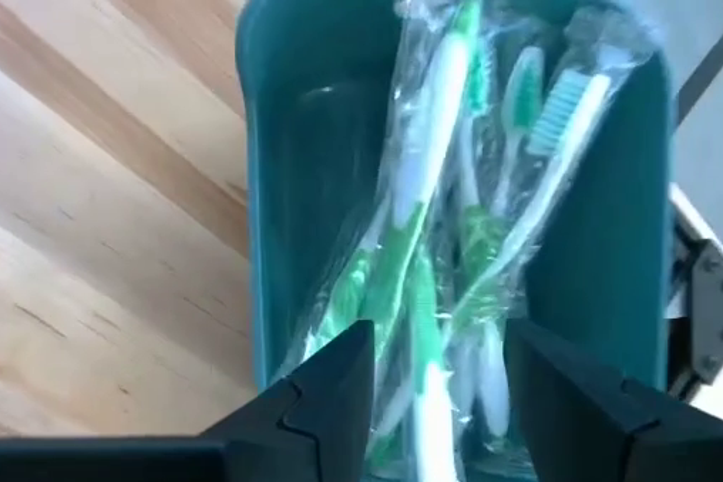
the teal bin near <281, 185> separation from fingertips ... 4 inches
